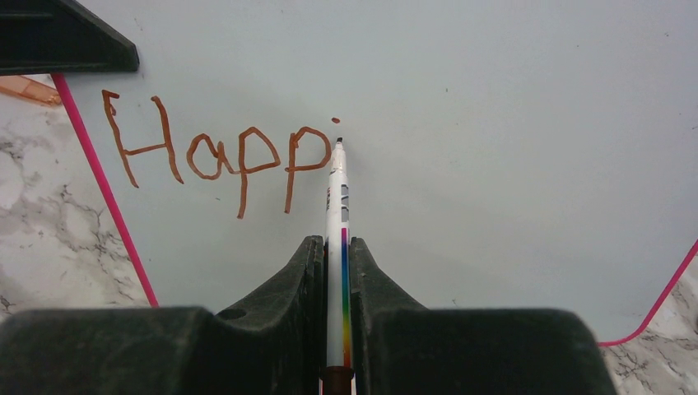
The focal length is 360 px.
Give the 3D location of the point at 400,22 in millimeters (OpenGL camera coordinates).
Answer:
(24, 88, -175)

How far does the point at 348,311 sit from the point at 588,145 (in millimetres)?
193

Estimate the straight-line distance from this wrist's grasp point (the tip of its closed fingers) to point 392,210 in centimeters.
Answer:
9.2

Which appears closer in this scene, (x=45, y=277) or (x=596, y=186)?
(x=596, y=186)

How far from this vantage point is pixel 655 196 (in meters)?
0.242

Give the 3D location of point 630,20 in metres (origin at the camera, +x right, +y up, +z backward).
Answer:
(0.143, 0.092, -0.181)

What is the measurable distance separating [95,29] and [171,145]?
6.4 centimetres

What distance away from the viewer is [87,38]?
6.47 inches

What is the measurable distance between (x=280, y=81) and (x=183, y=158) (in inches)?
2.93

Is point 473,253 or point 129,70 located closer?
point 129,70

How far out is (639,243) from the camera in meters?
0.264

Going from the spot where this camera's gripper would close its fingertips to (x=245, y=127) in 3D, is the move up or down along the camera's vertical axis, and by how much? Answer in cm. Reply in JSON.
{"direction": "up", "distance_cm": 5.9}

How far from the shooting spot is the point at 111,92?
7.27 inches

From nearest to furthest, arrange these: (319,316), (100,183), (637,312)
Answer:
(319,316) < (100,183) < (637,312)

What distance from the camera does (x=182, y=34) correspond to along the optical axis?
173 mm

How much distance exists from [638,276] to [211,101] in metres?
0.338

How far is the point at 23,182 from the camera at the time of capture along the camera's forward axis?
38.0 cm

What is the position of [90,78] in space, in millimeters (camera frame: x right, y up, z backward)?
(-134, 62, -181)

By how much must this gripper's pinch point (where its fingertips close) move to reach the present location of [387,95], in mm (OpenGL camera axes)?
(25, 76, -45)

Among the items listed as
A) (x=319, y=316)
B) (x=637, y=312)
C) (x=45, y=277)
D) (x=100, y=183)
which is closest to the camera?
(x=319, y=316)

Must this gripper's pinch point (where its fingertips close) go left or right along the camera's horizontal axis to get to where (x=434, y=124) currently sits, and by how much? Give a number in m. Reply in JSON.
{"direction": "right", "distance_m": 0.053}

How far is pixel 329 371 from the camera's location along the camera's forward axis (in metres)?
0.099

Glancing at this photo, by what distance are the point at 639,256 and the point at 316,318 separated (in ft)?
0.944

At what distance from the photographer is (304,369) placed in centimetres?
8.0

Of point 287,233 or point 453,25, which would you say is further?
point 287,233

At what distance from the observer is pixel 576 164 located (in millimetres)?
225

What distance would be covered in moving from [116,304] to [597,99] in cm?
42.7
